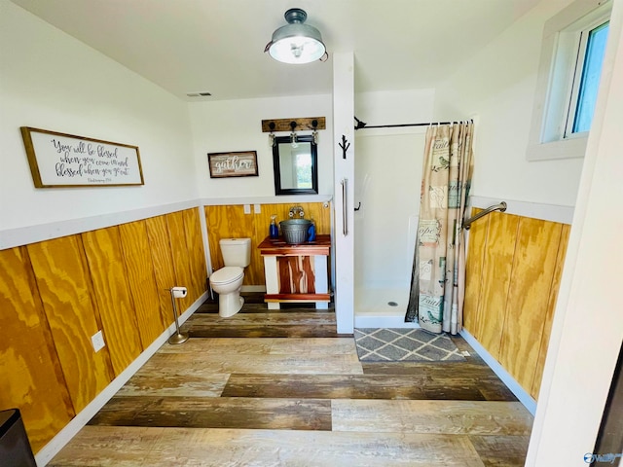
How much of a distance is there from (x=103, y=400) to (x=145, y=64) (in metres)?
2.31

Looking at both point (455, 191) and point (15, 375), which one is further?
point (455, 191)

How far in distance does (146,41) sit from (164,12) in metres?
0.35

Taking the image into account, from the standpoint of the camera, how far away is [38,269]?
1.20 metres

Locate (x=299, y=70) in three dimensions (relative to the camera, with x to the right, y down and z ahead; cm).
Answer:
(-10, -133, 198)

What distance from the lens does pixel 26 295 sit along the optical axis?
1152 millimetres

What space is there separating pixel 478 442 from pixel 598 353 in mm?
1167

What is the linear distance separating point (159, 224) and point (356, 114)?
224 cm

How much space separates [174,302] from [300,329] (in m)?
1.15

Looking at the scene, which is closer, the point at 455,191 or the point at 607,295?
the point at 607,295

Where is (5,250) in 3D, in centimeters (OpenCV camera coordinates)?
(-136, 8, 108)

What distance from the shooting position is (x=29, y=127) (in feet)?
3.92

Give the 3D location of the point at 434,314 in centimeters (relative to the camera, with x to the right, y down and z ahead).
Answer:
(105, 69, 206)

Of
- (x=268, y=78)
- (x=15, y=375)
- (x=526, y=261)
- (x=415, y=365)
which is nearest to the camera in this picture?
(x=15, y=375)

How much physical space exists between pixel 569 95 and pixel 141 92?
282 cm

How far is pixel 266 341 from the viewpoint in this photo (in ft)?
6.81

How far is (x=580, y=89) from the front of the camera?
3.94 feet

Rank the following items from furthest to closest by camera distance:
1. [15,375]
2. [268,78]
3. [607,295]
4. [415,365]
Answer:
1. [268,78]
2. [415,365]
3. [15,375]
4. [607,295]

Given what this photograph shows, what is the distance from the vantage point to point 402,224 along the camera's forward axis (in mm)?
2826

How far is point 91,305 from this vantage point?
1470 millimetres

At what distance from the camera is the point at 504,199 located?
61.8 inches

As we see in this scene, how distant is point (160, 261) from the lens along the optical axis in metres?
2.10

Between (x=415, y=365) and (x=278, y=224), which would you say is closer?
(x=415, y=365)
